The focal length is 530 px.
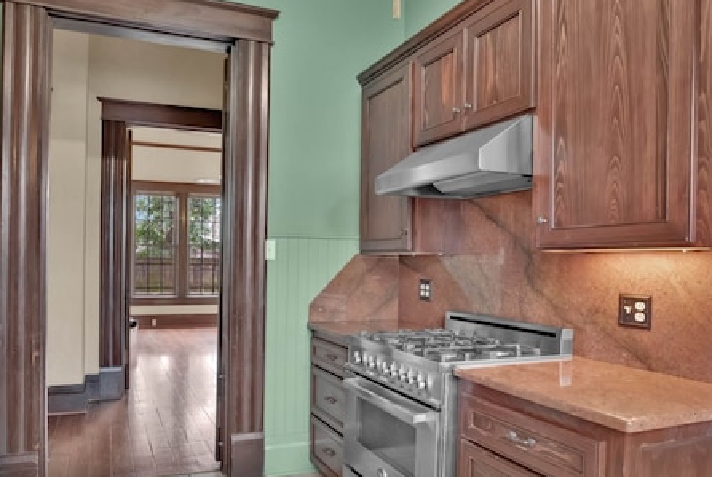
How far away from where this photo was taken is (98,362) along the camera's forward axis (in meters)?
4.25

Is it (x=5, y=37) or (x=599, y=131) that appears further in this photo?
(x=5, y=37)

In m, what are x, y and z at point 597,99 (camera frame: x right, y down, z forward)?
(0.77, -0.44, 1.85)

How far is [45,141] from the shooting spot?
2595 millimetres

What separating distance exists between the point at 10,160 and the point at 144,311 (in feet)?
23.3

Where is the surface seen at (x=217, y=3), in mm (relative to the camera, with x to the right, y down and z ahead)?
(-766, -1287, 2947)

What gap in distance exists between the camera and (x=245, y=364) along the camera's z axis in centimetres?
294

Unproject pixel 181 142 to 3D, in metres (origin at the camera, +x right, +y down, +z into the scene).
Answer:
(-2.91, -1.59, 8.70)

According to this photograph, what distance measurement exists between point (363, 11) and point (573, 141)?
6.40 ft

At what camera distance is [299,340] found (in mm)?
3129

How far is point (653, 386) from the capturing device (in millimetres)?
1734

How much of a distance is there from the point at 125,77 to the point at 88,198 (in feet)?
3.58

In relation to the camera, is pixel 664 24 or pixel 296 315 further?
pixel 296 315

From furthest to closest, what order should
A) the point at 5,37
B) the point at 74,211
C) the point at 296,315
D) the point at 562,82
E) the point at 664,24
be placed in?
the point at 74,211
the point at 296,315
the point at 5,37
the point at 562,82
the point at 664,24

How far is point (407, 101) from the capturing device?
280cm

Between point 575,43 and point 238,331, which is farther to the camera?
point 238,331

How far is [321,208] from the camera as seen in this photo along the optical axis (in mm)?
3231

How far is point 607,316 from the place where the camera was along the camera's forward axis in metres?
2.14

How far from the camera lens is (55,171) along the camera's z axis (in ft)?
13.0

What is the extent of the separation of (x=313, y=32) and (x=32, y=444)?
275cm

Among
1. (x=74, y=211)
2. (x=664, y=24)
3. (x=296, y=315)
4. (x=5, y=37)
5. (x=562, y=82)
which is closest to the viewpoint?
(x=664, y=24)

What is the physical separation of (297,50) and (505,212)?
1.55 m

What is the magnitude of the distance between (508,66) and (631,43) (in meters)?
0.51
